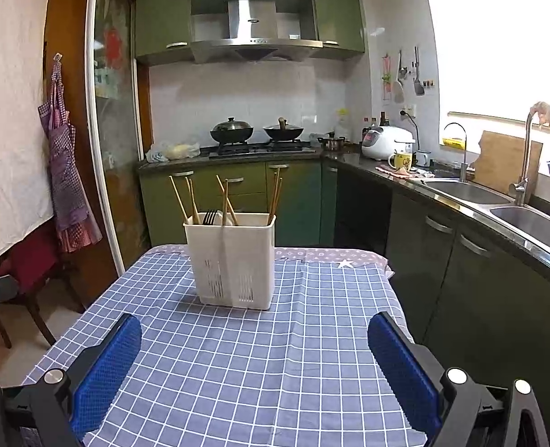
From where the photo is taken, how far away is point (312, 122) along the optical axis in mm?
2342

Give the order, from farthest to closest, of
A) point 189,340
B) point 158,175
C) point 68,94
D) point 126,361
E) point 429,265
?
1. point 158,175
2. point 68,94
3. point 429,265
4. point 189,340
5. point 126,361

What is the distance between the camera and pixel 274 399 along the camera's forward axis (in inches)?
11.66

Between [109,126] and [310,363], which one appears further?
[109,126]

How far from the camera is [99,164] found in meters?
1.136

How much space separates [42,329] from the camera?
101.5 cm

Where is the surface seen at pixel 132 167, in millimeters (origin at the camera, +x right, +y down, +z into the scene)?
(-950, -392, 1685)

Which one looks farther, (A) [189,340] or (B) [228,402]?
(A) [189,340]

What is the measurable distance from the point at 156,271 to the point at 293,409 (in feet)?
1.468

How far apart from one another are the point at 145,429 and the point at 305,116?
7.964 feet

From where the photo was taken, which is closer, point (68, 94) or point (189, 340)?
point (189, 340)

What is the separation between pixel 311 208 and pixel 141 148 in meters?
1.340

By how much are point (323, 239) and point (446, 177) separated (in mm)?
1093

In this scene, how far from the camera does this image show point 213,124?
2196 millimetres

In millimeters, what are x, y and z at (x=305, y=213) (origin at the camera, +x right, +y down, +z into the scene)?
(227, -73, 2055)

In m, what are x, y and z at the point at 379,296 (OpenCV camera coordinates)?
(0.199, 0.135, 0.493)

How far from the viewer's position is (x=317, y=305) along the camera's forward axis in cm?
47.9

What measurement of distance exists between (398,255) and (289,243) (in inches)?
43.59

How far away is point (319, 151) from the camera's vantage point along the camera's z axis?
1.959m

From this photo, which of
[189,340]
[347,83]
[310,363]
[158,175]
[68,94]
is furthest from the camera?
[347,83]

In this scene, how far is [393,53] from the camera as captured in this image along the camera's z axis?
161.8 centimetres

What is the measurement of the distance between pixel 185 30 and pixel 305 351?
2.087 meters

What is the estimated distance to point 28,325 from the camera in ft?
4.018
